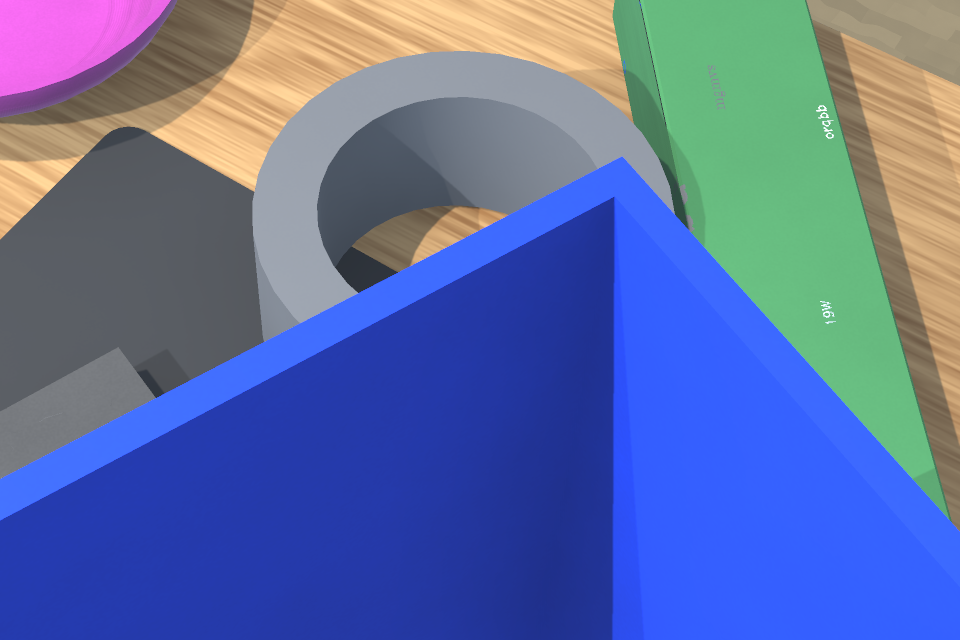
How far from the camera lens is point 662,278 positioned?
10.43 inches

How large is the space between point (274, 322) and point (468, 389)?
7.87 inches

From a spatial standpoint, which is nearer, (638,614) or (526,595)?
(638,614)

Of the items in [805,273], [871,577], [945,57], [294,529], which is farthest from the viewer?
[945,57]

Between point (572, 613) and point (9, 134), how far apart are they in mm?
266

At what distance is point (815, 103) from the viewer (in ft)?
1.697

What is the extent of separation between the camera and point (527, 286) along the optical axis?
0.271 metres

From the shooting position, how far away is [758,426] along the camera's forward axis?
26.1 centimetres

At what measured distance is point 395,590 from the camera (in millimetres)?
326

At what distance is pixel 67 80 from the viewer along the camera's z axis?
51.7 centimetres

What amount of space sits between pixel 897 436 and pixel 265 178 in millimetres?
173

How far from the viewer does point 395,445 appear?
0.283 meters

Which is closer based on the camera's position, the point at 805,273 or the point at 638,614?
the point at 638,614

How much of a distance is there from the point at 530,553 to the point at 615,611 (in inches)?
0.78

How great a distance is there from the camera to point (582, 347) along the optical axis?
29.7cm

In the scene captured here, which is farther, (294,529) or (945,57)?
(945,57)

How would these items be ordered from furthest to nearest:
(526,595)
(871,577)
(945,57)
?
(945,57) → (526,595) → (871,577)

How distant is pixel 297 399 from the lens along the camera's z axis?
0.836ft

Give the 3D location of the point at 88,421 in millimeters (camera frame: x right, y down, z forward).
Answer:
(-101, 26, 479)

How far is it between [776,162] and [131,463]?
0.979 ft

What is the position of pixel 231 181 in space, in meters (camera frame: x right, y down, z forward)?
(-0.072, -0.040, 0.542)

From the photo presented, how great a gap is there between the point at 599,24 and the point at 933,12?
4.408 ft

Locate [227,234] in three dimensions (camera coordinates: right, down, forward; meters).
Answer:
(-0.072, -0.024, 0.531)
